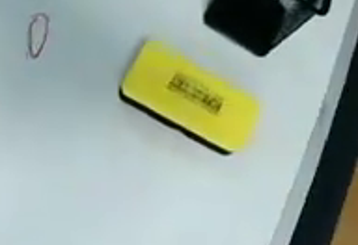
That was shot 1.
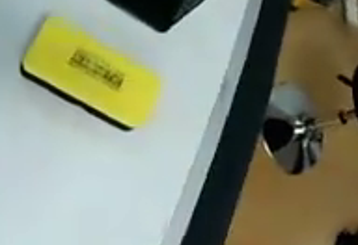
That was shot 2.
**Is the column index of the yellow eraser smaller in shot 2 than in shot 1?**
Yes

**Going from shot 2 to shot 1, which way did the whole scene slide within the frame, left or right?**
Right

